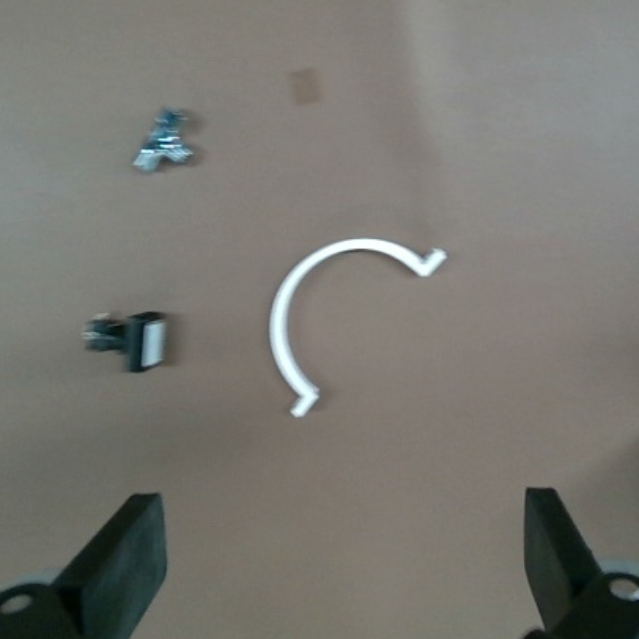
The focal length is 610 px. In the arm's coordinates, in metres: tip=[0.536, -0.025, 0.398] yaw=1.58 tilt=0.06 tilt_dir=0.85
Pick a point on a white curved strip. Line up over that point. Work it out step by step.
White curved strip: pixel (280, 307)
Going straight down, the gripper lands at: (354, 284)
Offset right in the picture: about -0.068 m
Offset up in the picture: about -0.018 m
Picture right, in the arm's axes = (cos(yaw), sin(yaw)) = (cos(1.58), sin(1.58)) = (-0.009, 1.000)
Picture up, in the arm's axes = (-sin(yaw), cos(yaw)) = (-1.000, -0.009)
Move = offset right * picture right + offset up * picture up = -0.068 * (-0.009, 1.000) + (-0.018) * (-1.000, -0.009) = (0.019, -0.068) m
Goal = tip + move = (0.536, -0.025) + (0.019, -0.068) = (0.555, -0.093) m
Distance to move = sqrt(0.019^2 + (-0.068)^2) = 0.071 m
Lined up to begin with (within 0.02 m)? 0.071 >= 0.02, so no
